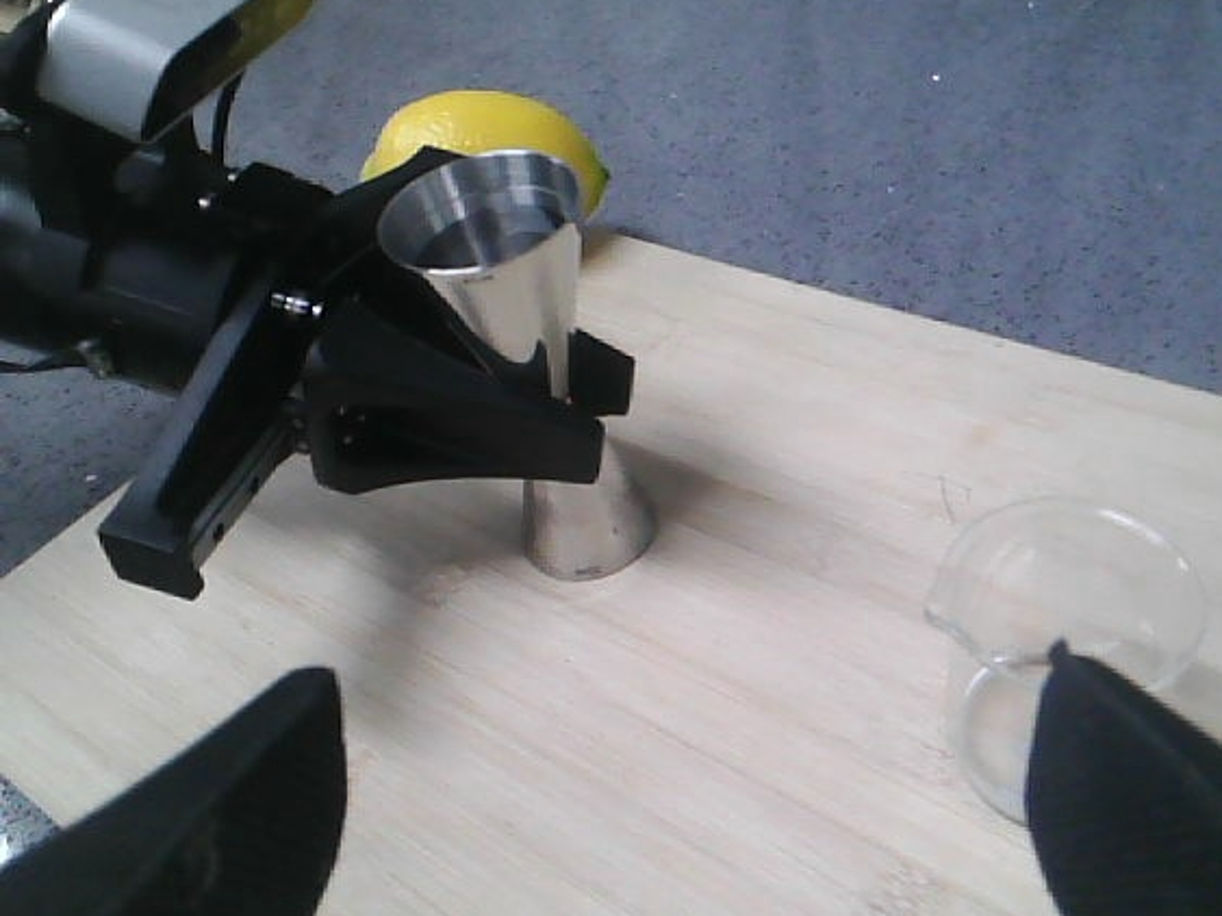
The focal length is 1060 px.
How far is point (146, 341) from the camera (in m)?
0.258
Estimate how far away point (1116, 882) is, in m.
0.100
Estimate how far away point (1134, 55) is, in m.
0.512
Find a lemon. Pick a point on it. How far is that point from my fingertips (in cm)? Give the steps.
Where the fingertips would meet: pixel (709, 736), depth ≈ 11.7 cm
Lemon: pixel (461, 122), depth ≈ 38.6 cm
Ahead = object depth - fingertip depth = 38.6 - 11.7 = 26.9 cm
Right of the fingertips ≈ -8.8 cm
Down from the fingertips ≈ -15.0 cm
Distance = sqrt(ahead^2 + right^2 + down^2) = sqrt(26.9^2 + (-8.8)^2 + (-15.0)^2) = 32.0 cm
